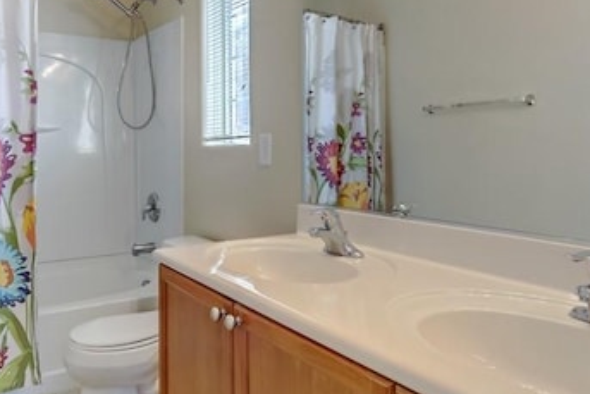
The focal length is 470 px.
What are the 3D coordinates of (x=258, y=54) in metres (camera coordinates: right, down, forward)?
(-0.15, -0.57, 1.84)

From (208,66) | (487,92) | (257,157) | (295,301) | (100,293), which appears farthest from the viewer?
(100,293)

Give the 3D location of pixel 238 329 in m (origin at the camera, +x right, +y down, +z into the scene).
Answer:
(-0.13, 0.29, 1.07)

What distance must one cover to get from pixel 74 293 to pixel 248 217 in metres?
1.40

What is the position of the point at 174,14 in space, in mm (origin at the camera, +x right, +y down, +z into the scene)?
(-669, -1005, 2475)

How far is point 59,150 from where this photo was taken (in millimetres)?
2753

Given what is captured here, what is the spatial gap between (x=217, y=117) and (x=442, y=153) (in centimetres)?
121

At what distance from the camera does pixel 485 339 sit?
0.93 meters

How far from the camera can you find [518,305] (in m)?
0.96

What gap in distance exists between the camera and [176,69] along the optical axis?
2.48 meters

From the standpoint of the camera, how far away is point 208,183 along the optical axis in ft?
7.32

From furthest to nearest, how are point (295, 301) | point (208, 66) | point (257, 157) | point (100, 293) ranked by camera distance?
1. point (100, 293)
2. point (208, 66)
3. point (257, 157)
4. point (295, 301)

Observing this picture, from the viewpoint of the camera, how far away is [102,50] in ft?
9.29

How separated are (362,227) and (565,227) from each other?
1.85 feet

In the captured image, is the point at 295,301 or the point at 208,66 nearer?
the point at 295,301

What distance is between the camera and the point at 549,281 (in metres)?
1.05

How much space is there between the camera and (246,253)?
143 centimetres

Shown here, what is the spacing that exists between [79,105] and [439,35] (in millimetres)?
2309

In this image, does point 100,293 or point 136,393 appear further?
point 100,293

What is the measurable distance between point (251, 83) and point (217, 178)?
1.64ft

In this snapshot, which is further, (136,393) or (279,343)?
(136,393)

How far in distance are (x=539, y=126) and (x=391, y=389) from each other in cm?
69

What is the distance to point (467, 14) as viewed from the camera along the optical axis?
121cm
